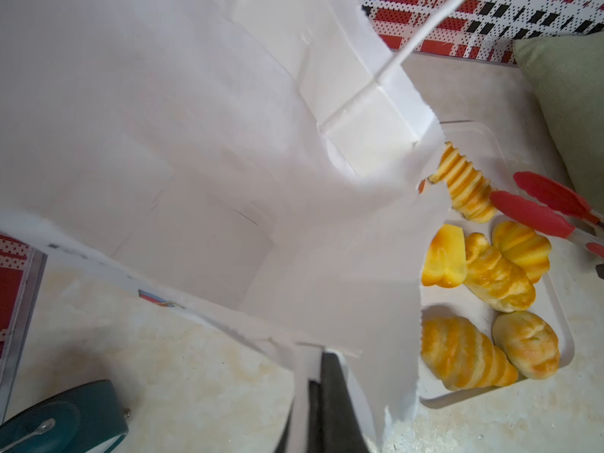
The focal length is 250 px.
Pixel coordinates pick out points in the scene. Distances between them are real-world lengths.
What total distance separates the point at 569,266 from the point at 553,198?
16.8 centimetres

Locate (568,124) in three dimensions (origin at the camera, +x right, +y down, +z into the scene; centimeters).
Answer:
(44.0, -15.7, 38.5)

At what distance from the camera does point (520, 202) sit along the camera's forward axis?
0.310 meters

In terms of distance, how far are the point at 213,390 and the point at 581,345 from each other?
52.8 cm

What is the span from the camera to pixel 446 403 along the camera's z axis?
318 millimetres

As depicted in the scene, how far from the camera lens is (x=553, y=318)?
14.15 inches

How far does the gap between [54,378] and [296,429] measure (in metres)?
0.367

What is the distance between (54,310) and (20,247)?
0.114 metres

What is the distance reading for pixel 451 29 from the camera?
480 millimetres

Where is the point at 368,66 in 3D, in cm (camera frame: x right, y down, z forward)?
(3.2, -7.2, 11.8)

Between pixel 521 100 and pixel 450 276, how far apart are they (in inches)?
16.64

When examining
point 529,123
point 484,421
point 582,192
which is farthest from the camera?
point 529,123

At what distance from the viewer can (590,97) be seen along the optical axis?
0.359 m

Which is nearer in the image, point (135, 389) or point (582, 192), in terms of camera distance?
point (135, 389)

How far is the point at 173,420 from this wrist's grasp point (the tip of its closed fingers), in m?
0.289

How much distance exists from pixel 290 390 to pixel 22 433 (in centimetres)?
22.4

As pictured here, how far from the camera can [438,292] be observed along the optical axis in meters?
0.357

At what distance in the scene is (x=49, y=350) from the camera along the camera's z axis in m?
0.300

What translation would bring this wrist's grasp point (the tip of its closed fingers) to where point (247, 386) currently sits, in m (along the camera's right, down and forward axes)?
(-0.070, 0.127, 0.211)

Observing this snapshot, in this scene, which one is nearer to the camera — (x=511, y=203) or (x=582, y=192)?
(x=511, y=203)

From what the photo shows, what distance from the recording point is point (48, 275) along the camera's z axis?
32.0 cm

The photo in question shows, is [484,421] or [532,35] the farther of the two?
[532,35]

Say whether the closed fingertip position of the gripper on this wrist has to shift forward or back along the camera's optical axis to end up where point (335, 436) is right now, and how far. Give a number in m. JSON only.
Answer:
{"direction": "back", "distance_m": 0.036}

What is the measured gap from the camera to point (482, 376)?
290 mm

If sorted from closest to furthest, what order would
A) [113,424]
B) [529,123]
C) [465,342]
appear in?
[113,424] → [465,342] → [529,123]

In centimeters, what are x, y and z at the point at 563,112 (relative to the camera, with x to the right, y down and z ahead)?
(43.3, -17.8, 38.9)

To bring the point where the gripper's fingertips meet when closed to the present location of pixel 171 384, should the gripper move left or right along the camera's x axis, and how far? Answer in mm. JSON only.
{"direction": "left", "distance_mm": 154}
